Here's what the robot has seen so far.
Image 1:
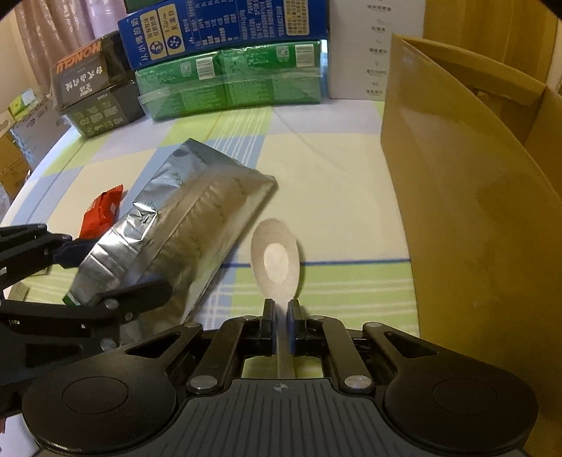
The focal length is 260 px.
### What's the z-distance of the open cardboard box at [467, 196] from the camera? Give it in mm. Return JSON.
{"estimate_mm": 95}

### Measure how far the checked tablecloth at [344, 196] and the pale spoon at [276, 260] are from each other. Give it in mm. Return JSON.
{"estimate_mm": 91}

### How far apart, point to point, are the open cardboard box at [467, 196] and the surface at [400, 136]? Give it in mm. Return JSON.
{"estimate_mm": 118}

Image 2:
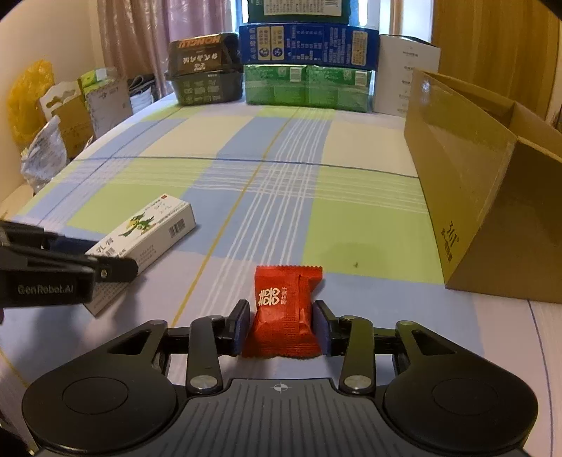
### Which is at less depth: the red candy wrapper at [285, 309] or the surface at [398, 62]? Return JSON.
{"estimate": "red candy wrapper at [285, 309]"}

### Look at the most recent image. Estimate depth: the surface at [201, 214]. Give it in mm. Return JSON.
{"estimate_mm": 254}

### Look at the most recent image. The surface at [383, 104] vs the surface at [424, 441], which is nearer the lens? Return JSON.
{"estimate": "surface at [424, 441]"}

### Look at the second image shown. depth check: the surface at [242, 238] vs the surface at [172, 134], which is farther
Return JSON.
{"estimate": "surface at [172, 134]"}

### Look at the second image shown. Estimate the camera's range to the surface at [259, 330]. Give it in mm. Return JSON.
{"estimate_mm": 130}

